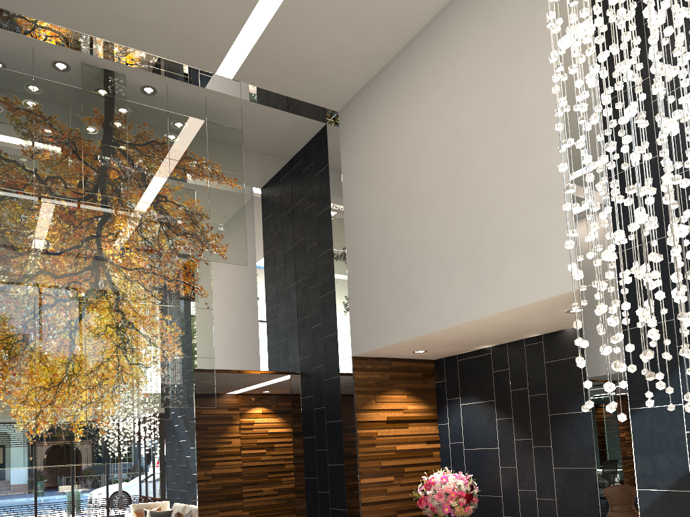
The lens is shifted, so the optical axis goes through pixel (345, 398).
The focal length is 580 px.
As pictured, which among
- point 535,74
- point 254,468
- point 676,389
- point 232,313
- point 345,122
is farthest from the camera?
point 254,468

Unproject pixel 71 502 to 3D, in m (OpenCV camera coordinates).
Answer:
(-3.08, 1.18, 6.53)

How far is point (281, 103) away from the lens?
712cm

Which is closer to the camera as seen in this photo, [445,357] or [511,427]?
[511,427]

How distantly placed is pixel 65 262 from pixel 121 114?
1.82 metres

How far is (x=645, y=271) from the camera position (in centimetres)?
233

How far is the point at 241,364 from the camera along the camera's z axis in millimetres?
7783

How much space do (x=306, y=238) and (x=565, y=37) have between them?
4.25 meters

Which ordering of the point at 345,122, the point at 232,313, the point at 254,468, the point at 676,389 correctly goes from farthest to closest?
1. the point at 254,468
2. the point at 232,313
3. the point at 345,122
4. the point at 676,389

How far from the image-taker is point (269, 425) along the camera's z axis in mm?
11090

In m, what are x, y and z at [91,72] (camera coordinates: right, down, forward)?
(-2.71, -3.49, 6.21)

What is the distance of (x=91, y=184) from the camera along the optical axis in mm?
6102

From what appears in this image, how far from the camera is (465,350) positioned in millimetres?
7091

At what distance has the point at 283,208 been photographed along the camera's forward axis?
8364mm

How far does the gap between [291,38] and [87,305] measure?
3.47m

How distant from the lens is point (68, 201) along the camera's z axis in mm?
5960

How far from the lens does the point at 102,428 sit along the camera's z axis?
5914 mm

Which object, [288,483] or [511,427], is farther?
[288,483]

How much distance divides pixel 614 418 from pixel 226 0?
510 cm

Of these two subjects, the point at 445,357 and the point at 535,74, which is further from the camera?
the point at 445,357

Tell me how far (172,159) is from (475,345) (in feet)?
13.3

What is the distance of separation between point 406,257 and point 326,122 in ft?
8.80

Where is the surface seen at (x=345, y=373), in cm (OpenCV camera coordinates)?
(0, -30, 722)
